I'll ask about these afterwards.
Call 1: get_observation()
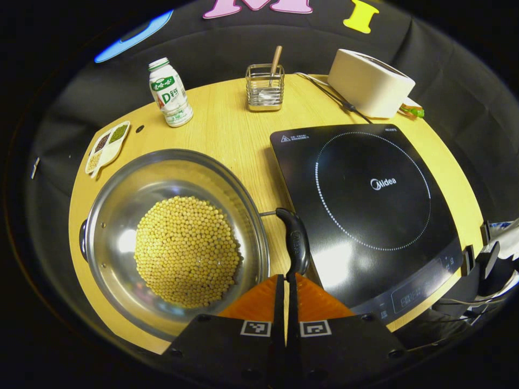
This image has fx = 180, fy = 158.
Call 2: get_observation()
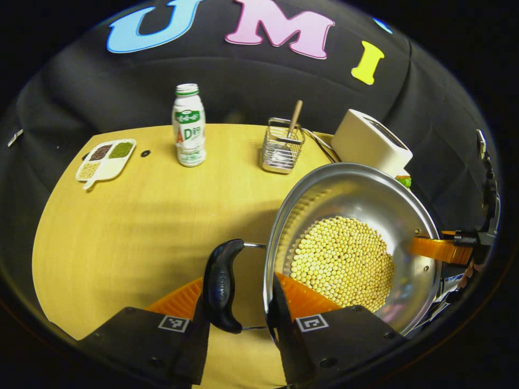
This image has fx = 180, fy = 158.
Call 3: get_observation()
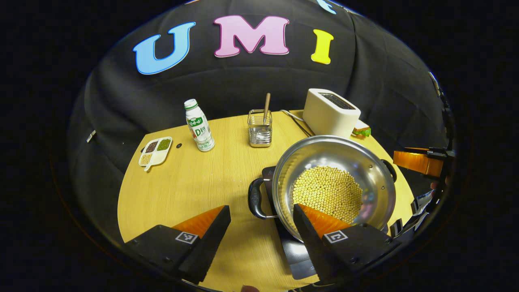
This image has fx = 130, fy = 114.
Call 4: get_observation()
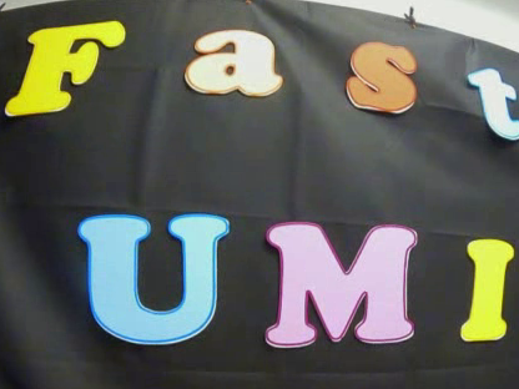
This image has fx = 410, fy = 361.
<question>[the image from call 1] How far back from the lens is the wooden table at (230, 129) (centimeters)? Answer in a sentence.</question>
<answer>The camera is separated from the wooden table at (230, 129) by 32.2 cm.</answer>
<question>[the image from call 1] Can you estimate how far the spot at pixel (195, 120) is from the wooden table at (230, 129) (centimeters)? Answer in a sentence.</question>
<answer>The distance from the wooden table at (230, 129) to the spot at pixel (195, 120) is 10.6 cm.</answer>
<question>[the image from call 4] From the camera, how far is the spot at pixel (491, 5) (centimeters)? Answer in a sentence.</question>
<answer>The camera is separated from the spot at pixel (491, 5) by 125.2 cm.</answer>
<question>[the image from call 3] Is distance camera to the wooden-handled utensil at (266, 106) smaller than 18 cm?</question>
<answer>nope</answer>
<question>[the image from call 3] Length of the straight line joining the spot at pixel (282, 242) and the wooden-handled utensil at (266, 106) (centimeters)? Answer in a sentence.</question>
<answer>The estimated distance from the wooden-handled utensil at (266, 106) to the spot at pixel (282, 242) is 43.2 cm.</answer>
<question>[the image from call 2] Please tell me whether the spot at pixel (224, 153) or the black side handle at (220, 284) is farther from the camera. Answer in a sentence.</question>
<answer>Between the spot at pixel (224, 153) and the black side handle at (220, 284), the more distant from the lens is the spot at pixel (224, 153).</answer>
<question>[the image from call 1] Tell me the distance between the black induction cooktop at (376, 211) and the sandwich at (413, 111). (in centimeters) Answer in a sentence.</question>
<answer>The Euclidean distance from the black induction cooktop at (376, 211) to the sandwich at (413, 111) measures 43.3 cm.</answer>
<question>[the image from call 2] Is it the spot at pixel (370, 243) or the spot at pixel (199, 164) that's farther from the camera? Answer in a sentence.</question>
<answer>Measured from the camera, the farther of the spot at pixel (370, 243) and the spot at pixel (199, 164) is the spot at pixel (199, 164).</answer>
